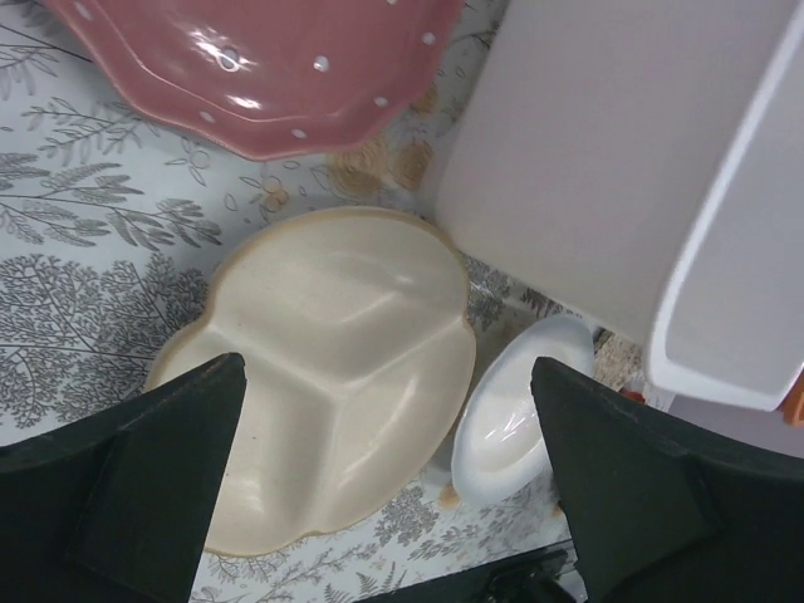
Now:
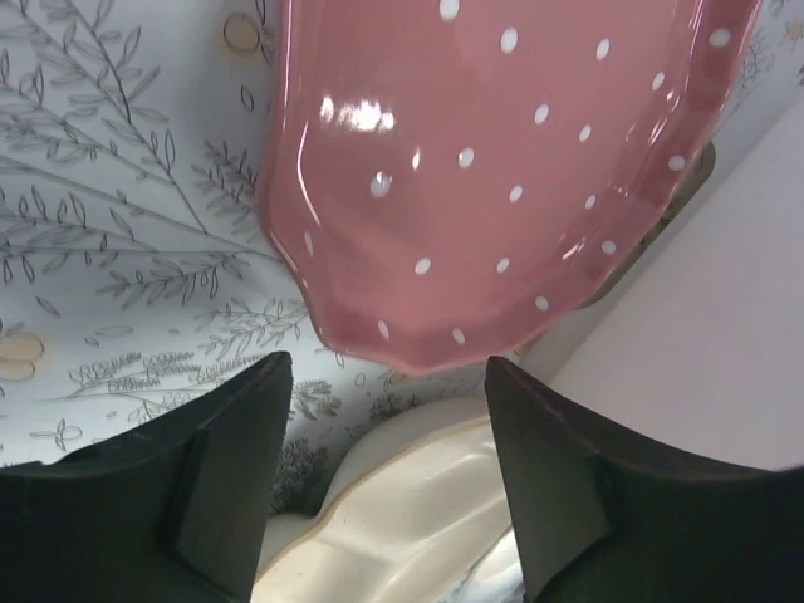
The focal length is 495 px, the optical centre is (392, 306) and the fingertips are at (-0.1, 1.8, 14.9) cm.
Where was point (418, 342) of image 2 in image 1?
[253, 138]
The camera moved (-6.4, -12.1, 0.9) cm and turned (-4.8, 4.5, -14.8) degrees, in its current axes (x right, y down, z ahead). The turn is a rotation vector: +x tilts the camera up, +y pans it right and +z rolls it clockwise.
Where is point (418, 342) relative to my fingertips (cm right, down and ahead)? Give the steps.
Same point in image 1: (253, 138)
Lens distortion: small
Without the rotation = (253, 138) rotated by (4.8, -4.5, 14.8) degrees = (261, 49)
Disparity in y = 49 - 342 = -293 px
Pixels from centre = 49 - 306 = -257 px
Depth = (focal length · move down - pixels from centre · move ahead) / disparity = (495 · (-12.1) - (-257) · 0.9) / (-293) = (-5989.5 - (-231.3)) / (-293) = -5758.2 / (-293) = 19.7 cm
Right of the camera = (x - centre x) · depth / focal length = (418 - 392) · 19.7 / 495 = 1.0 cm
Down from the camera = (y - centre y) · depth / focal length = (342 - 306) · 19.7 / 495 = 1.4 cm
From the fingertips = (right, down, depth) - fingertips = (1.0, 1.4, 19.7) - (-0.1, 1.8, 14.9) = (1.1, -0.4, 4.8) cm
Between the fingers? no
